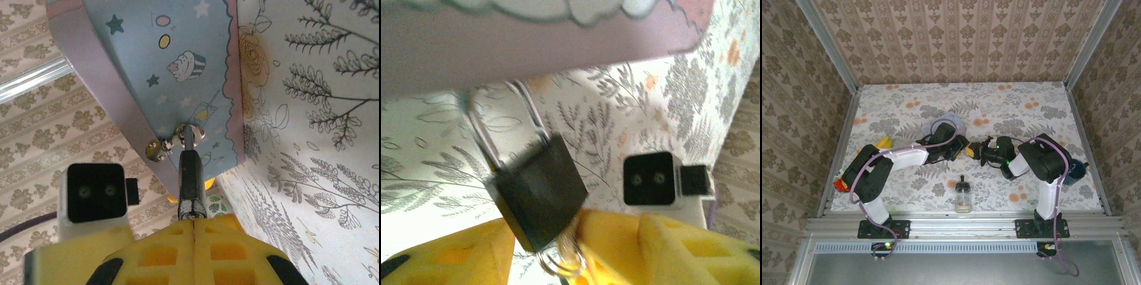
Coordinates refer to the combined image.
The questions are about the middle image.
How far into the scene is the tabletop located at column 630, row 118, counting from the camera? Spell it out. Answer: two hundred fourteen millimetres
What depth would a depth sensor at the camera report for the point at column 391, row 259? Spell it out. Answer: sixty-three millimetres
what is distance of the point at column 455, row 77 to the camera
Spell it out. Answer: one hundred millimetres
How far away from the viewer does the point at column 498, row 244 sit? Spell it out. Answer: seventy-eight millimetres
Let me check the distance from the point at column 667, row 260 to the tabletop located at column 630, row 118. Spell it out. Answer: one hundred fifty-eight millimetres
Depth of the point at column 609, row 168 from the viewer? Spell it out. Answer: two hundred thirteen millimetres
